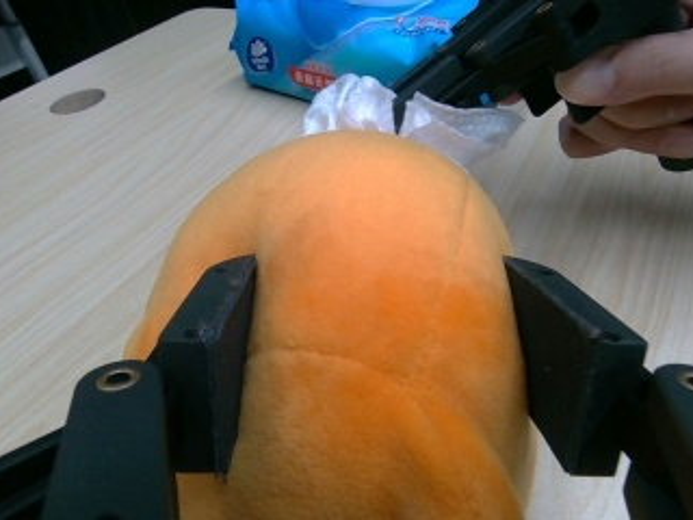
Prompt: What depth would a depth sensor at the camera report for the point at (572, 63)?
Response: Estimated at 6.0 in.

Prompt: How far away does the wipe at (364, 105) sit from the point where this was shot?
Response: It's 6.6 in away.

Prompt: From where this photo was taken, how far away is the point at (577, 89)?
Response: It's 6.4 in away.

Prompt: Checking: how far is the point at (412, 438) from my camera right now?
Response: Approximately 2.9 in.

